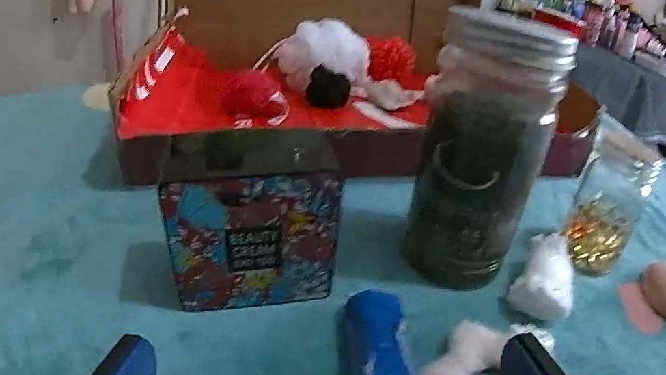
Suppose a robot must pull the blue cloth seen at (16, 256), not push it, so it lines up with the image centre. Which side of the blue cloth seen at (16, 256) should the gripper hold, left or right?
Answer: Right
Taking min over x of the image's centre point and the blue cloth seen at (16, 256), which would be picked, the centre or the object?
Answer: The object
